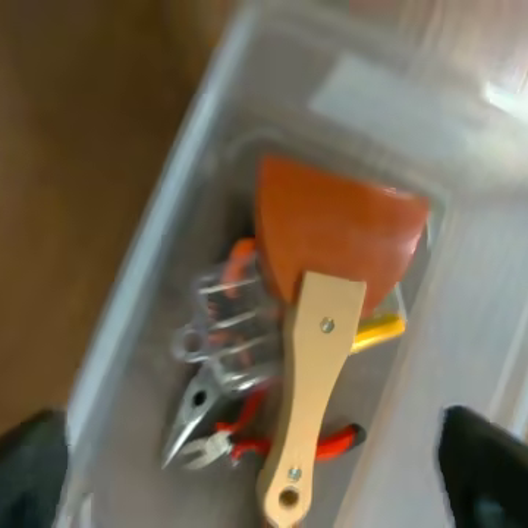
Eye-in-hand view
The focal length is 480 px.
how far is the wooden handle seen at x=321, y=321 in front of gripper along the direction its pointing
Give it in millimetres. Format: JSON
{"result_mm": 132}
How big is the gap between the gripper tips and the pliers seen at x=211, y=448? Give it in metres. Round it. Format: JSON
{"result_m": 0.20}
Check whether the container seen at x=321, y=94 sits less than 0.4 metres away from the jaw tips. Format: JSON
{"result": true}
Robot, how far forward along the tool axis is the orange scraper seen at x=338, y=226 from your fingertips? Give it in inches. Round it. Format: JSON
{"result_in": 6}
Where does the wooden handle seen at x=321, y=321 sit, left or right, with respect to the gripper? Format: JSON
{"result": "right"}
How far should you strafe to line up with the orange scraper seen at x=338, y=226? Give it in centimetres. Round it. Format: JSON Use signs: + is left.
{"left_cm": -4}
